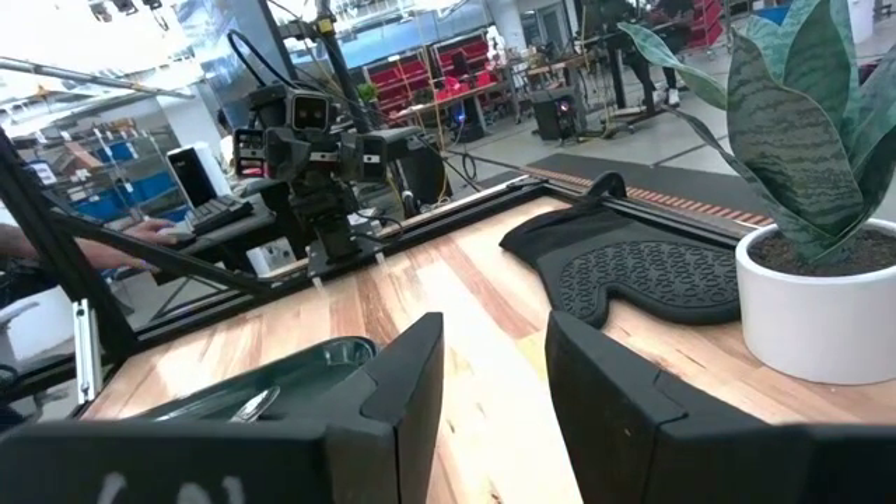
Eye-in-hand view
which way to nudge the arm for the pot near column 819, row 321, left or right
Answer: Hmm, right.
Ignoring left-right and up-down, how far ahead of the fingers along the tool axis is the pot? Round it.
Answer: Something like 14 cm.
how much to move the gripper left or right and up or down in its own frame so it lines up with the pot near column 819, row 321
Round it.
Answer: The gripper should go 21 cm to the right and 8 cm down.
